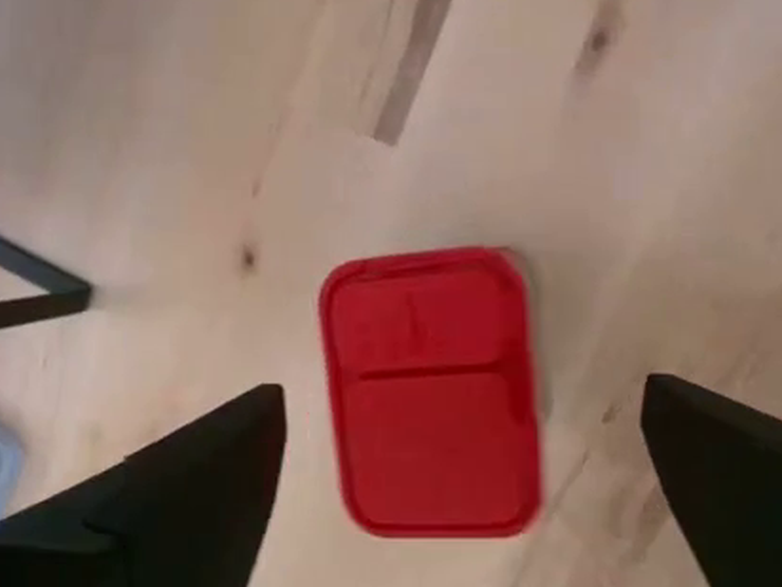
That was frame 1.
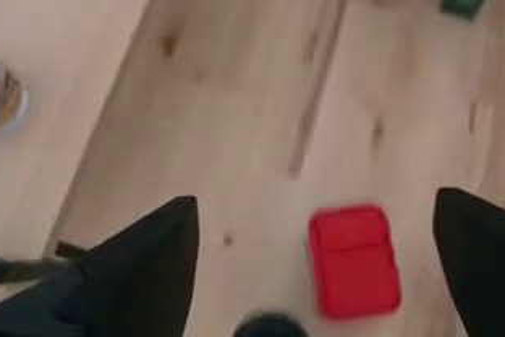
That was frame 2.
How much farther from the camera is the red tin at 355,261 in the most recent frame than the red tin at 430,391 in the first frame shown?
16.7 centimetres
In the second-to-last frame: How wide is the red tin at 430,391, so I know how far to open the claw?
4.7 centimetres
